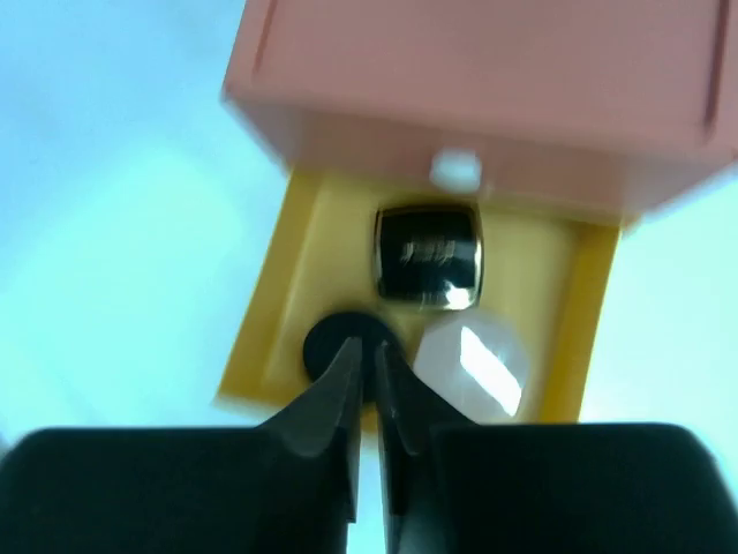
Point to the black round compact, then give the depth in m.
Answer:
(321,343), 0.266 m

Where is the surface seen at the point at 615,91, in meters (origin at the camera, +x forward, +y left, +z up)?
(0.151, -0.080, 0.064)

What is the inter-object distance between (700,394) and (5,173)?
50.3cm

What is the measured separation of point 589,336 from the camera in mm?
238

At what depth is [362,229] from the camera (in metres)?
0.30

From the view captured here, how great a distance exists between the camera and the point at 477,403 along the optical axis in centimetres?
25.0

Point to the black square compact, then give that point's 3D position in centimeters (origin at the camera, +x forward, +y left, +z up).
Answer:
[429, 256], at (26.5, -3.0, 1.5)

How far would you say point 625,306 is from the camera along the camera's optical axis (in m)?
0.28

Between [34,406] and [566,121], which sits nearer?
[566,121]

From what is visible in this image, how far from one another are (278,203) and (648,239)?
242 mm

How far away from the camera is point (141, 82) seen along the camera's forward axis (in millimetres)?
339

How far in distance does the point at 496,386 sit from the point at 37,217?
13.58 inches

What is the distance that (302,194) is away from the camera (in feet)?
0.94

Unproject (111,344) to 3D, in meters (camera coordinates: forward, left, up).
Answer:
(0.312, 0.184, -0.043)

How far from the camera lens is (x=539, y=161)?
0.17 m

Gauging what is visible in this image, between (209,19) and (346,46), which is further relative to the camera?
(209,19)

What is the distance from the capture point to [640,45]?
153mm

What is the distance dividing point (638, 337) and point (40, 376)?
1.306 ft

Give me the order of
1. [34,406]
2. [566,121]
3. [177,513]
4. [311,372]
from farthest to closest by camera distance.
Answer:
1. [34,406]
2. [311,372]
3. [566,121]
4. [177,513]
